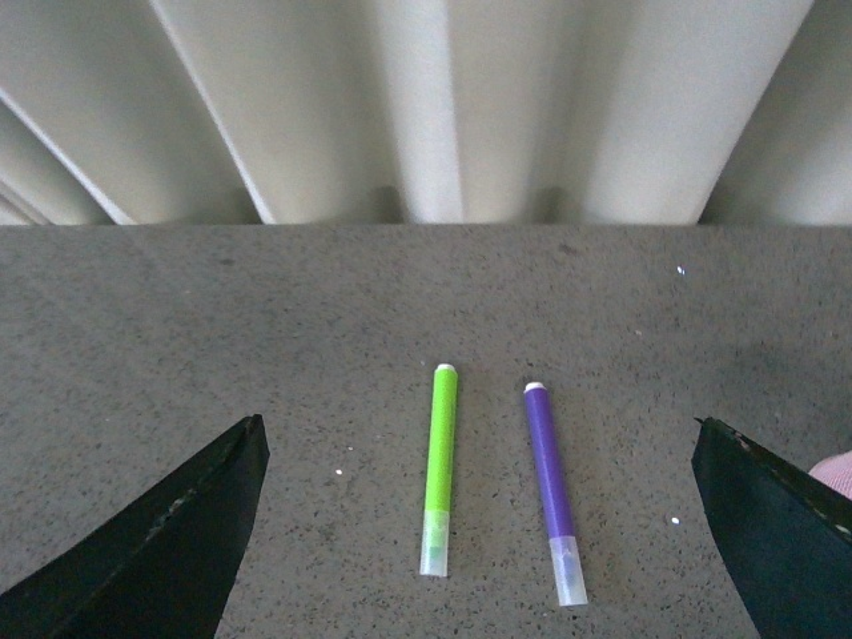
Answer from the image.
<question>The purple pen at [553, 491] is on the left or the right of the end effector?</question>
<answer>Measured against the claw, the purple pen at [553, 491] lies right.</answer>
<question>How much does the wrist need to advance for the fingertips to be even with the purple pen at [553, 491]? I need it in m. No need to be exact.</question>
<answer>In the pointing direction, the distance still to close between the jaws and the purple pen at [553, 491] is 0.15 m.</answer>
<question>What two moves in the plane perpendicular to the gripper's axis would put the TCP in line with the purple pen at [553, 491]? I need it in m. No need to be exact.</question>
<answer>The alignment correction needed for the purple pen at [553, 491] in the gripper's frame is 0.07 m to the right and 0.17 m down.</answer>
